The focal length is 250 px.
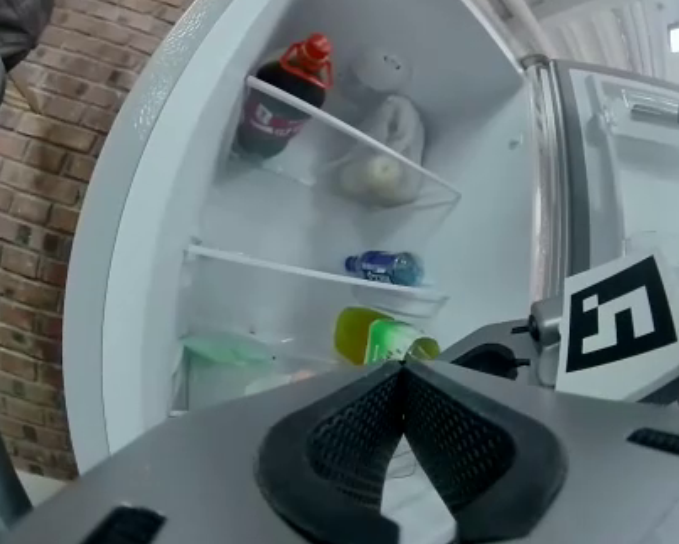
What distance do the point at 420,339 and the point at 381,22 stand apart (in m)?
0.521

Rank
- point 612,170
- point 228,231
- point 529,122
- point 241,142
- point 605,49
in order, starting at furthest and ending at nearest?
point 605,49
point 228,231
point 241,142
point 529,122
point 612,170

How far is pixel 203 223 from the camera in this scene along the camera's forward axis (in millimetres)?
480

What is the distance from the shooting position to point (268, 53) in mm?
275

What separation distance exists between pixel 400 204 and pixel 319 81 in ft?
1.264

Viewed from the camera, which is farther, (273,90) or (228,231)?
(228,231)

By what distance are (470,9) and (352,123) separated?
1.168 feet

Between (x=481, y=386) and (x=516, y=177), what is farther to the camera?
(x=516, y=177)

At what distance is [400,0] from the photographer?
0.800 feet

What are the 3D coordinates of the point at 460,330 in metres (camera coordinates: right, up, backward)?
(0.204, -0.109, -0.407)

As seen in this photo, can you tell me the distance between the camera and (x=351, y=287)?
639mm

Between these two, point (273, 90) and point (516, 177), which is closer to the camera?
point (273, 90)

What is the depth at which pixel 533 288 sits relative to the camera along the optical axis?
0.302 metres

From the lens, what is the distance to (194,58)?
0.105 m

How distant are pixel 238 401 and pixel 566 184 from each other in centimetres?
43.1

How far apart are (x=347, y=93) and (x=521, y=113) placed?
1.203 ft

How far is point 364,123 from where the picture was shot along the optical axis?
0.507 metres

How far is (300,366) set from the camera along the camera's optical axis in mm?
522

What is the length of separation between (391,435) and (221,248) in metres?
0.488

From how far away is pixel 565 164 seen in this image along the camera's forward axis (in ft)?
0.849

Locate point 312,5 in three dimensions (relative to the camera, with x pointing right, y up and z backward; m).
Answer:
(-0.072, 0.412, -0.283)

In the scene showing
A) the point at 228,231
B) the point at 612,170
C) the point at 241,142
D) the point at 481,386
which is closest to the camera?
the point at 481,386

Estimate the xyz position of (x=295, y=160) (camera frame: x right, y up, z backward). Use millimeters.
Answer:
(-108, 249, -556)
